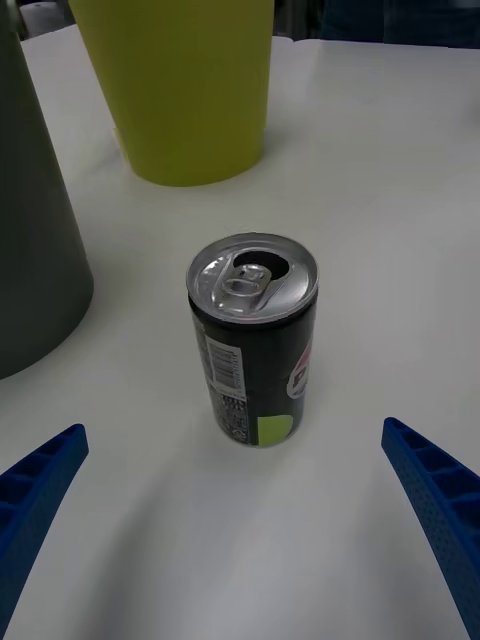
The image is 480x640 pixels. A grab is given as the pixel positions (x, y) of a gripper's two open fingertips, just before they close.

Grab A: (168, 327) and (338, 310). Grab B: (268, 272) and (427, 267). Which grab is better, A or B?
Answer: A

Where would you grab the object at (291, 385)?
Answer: [[172, 327], [335, 317]]

